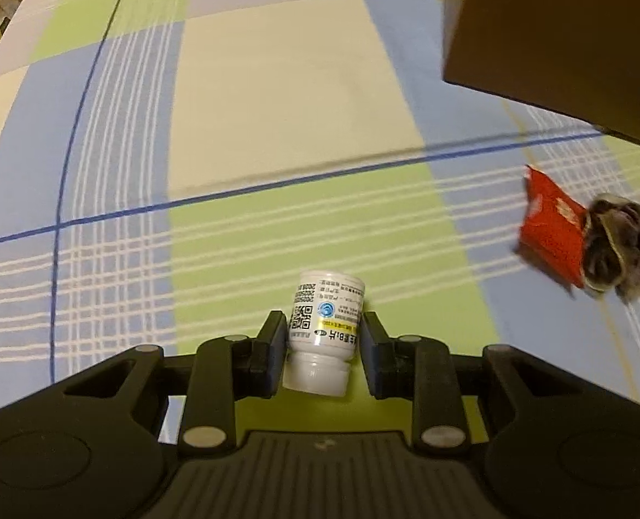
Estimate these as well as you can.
[request] distance camera the spot at column 540, row 0
[reply] approx. 163 millimeters
[request] Is the spot at column 368, row 177 set back farther from the camera than the spot at column 129, row 0?
[reply] no
[request] Estimate the distance from the camera to the spot at column 340, row 259.
[reply] approx. 197 millimeters
